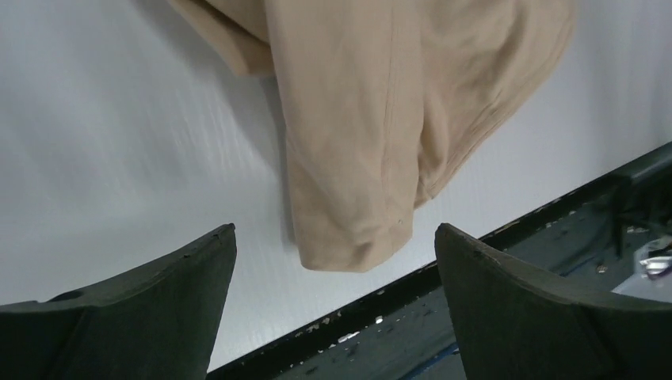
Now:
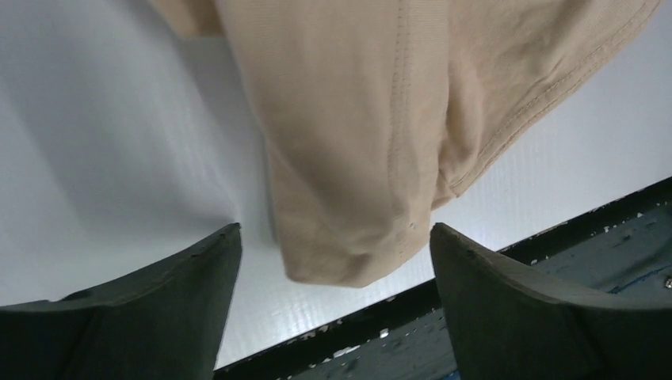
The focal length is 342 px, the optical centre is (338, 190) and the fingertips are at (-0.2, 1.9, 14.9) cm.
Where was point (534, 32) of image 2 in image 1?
[480, 71]
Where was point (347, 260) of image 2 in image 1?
[352, 249]
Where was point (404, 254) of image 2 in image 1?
[396, 244]
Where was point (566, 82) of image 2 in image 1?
[506, 107]
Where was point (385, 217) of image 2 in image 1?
[380, 214]
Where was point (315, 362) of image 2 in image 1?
[322, 348]
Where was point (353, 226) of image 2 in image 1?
[357, 221]
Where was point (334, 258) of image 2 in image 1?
[342, 248]
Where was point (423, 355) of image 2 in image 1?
[412, 339]
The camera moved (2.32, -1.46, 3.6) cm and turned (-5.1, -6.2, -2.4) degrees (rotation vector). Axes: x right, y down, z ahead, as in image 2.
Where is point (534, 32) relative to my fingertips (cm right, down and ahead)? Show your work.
In image 1: (480, 71)
Lens distortion: small
With the camera's turn undone = (480, 71) rotated by (5.1, 6.2, 2.4) degrees = (538, 35)
Parallax in x = 538 - 534 = 4 px, too small to triangulate
Depth by eye ≈ 16.5 cm
Right of the camera ≈ 9.6 cm
Down from the camera ≈ -7.7 cm
Offset = (right, down, depth) - fingertips = (9.6, -7.7, 16.5) - (-0.2, 1.9, 14.9) = (9.8, -9.6, 1.6) cm
Between the fingers? no
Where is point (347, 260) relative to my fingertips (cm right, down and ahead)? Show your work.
In image 1: (352, 249)
Lens distortion: small
With the camera's turn undone = (352, 249) rotated by (5.1, 6.2, 2.4) degrees = (387, 220)
Parallax in x = 387 - 347 = 40 px
Pixels from centre = 387 - 338 = 49 px
Depth = (focal length × move right - pixels from centre × move ahead) / parallax = (342 × 2.32 - 49 × 3.6) / 40 = (793.44 - 176.4) / 40 = 617.04 / 40 = 15.4 cm
Right of the camera = (x - centre x) × depth / focal length = (347 - 338) × 15.4 / 342 = 0.4 cm
Down from the camera = (y - centre y) × depth / focal length = (260 - 190) × 15.4 / 342 = 3.2 cm
Offset = (right, down, depth) - fingertips = (0.4, 3.2, 15.4) - (-0.2, 1.9, 14.9) = (0.6, 1.3, 0.5) cm
Between the fingers? maybe
